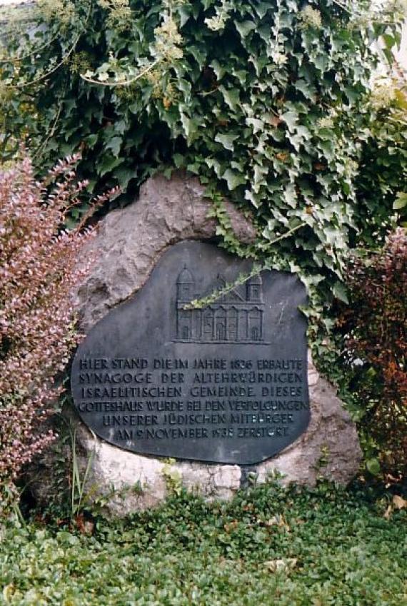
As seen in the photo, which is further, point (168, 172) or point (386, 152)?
point (386, 152)

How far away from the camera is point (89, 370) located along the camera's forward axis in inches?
174

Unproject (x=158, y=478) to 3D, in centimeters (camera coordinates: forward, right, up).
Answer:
(446, -27, -108)

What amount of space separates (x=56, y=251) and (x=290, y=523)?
85.7 inches

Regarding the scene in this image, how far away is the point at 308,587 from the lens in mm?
3691

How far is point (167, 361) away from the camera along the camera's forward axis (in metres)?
4.57

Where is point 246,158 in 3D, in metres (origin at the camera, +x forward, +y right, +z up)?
(4.74, 0.28, 0.94)

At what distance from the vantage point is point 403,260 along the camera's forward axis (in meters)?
4.73

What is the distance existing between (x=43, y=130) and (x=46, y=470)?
2476mm

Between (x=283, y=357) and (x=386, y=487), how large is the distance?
1.24 metres

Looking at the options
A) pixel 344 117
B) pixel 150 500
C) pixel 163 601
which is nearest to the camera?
pixel 163 601

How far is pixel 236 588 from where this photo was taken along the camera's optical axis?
3.63 meters

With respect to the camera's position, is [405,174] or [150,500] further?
[405,174]

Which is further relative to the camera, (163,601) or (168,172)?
(168,172)

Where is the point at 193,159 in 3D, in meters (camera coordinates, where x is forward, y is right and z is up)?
(4.67, -0.07, 0.92)

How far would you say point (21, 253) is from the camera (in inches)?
144

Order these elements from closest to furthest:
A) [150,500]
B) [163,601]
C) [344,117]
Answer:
[163,601]
[150,500]
[344,117]

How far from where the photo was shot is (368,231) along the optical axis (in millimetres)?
5699

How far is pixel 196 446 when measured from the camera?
4.61 meters

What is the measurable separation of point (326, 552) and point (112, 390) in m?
1.56

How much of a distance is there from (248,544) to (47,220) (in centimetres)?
216

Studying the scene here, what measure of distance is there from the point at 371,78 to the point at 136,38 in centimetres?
223

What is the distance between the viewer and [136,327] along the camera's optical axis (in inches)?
177
